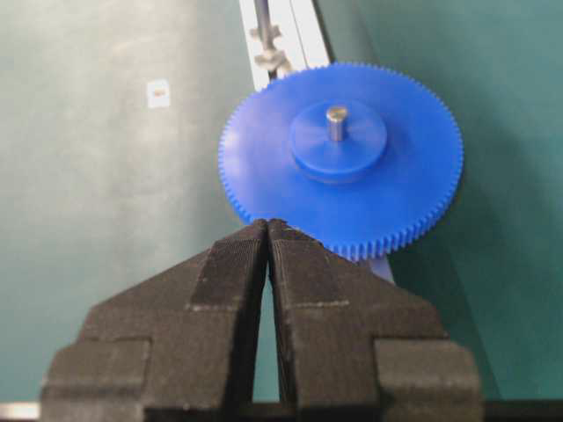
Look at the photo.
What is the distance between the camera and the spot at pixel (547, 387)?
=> roughly 314 mm
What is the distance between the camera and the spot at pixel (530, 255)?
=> roughly 360 mm
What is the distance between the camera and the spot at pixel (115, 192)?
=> roughly 424 mm
